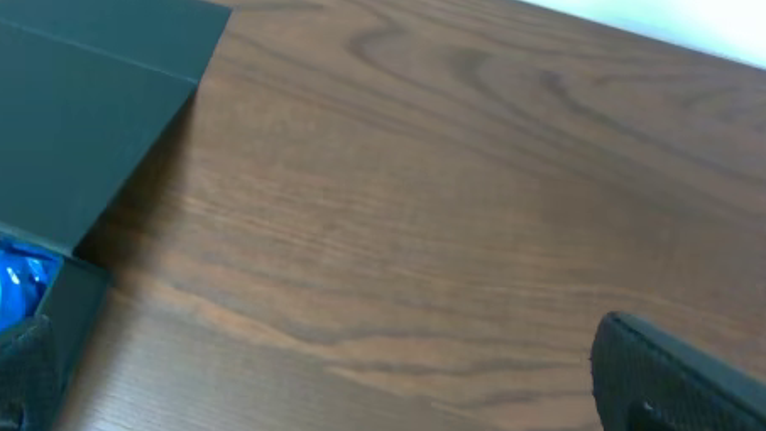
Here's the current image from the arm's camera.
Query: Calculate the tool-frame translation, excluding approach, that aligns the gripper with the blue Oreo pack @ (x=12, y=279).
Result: 18.4 centimetres to the left and 13.2 centimetres down
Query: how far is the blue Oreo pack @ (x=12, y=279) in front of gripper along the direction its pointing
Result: 19.3 centimetres
